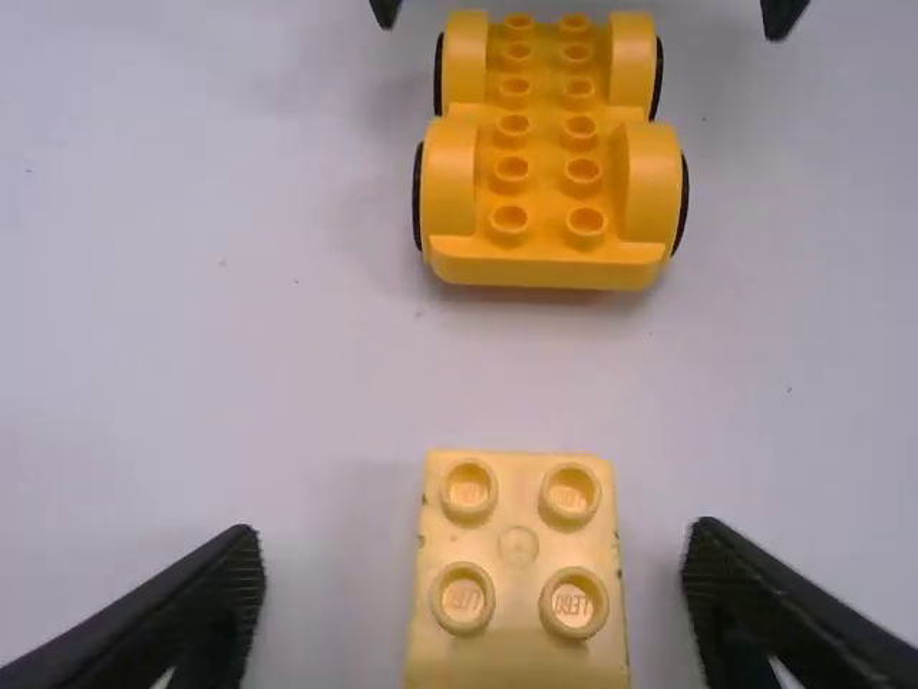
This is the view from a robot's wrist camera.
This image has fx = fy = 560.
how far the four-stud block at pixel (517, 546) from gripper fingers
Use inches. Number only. 0.5
